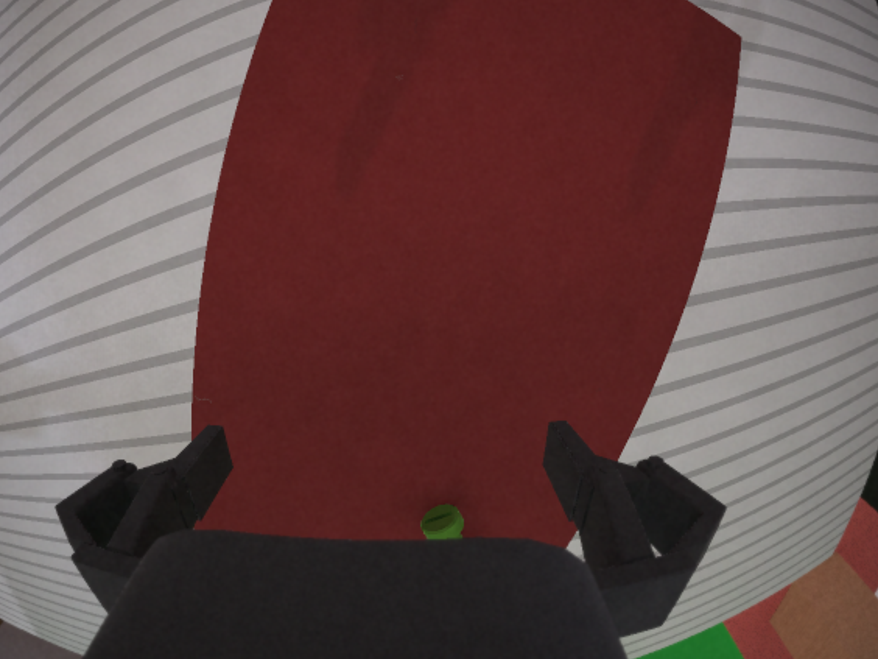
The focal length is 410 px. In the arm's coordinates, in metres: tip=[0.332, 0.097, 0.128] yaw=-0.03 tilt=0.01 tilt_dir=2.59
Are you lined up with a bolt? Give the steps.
Bolt: pixel (442, 522)
Spot straight below the gripper: (390, 392)
Error right in the image ≈ 0.022 m
Error up in the image ≈ -0.058 m
Image right, in the arm's axes = (cos(yaw), sin(yaw)) = (cos(-0.03), sin(-0.03)) = (1.000, -0.030)
Image up, in the arm's axes = (-sin(yaw), cos(yaw)) = (0.030, 1.000)
Move = error right × image right + error up × image up = 0.022 × (1.000, -0.030) + (-0.058) × (0.030, 1.000) = (0.020, -0.059) m
New position = tip + move = (0.332, 0.097) + (0.020, -0.059) = (0.352, 0.038) m
Length of the move = √(0.020² + (-0.059)²) = 0.062 m
Lined up (within 0.02 m)? 0.062 ≥ 0.02, so no
